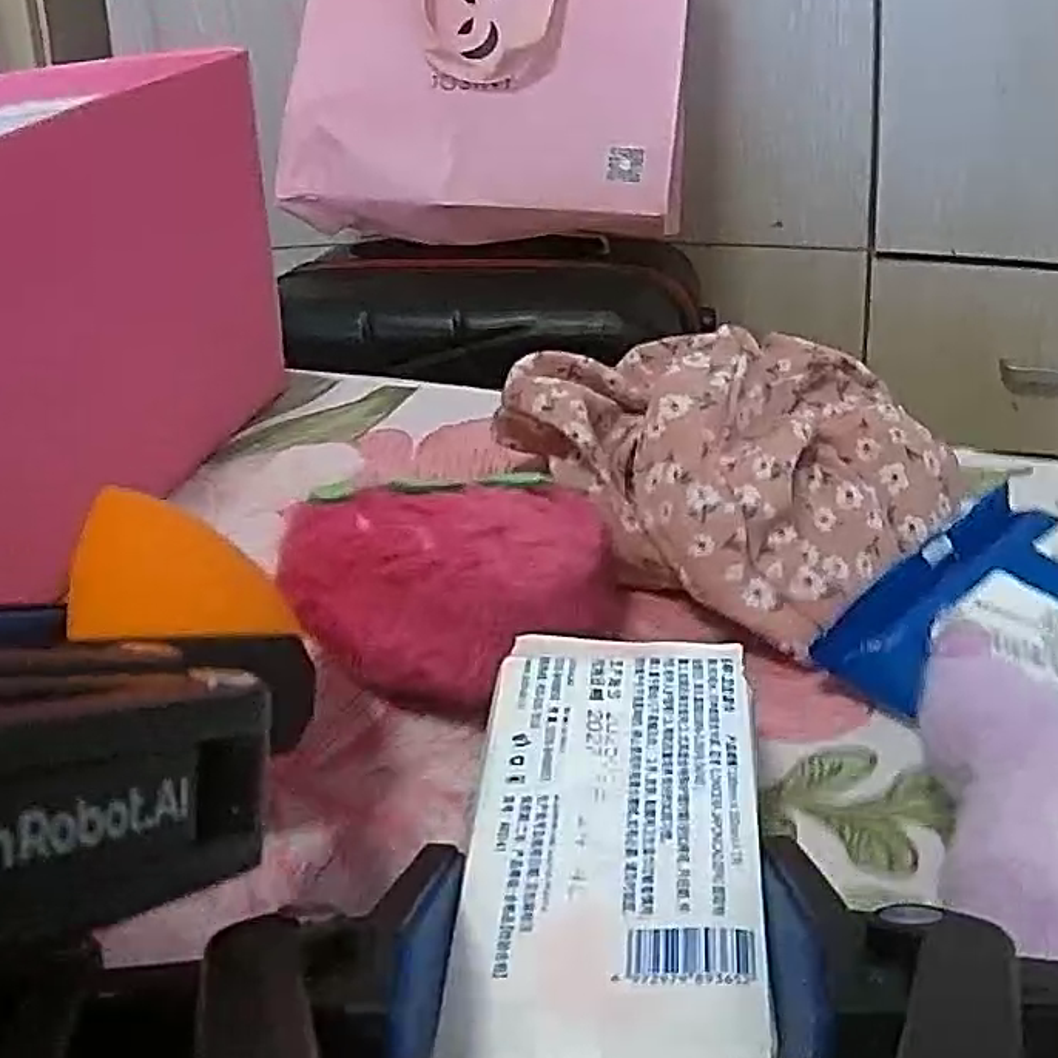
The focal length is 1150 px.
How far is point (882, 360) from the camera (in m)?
1.008
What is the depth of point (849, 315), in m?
0.988
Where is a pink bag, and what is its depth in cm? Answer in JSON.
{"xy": [488, 64], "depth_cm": 79.2}
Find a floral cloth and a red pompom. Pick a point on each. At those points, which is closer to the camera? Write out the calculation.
Floral cloth: at (753, 474), depth: about 22.9 cm
Red pompom: at (418, 593), depth: about 20.1 cm
Comparison: 20.1 < 22.9
Closer: red pompom
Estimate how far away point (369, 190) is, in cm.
82.8
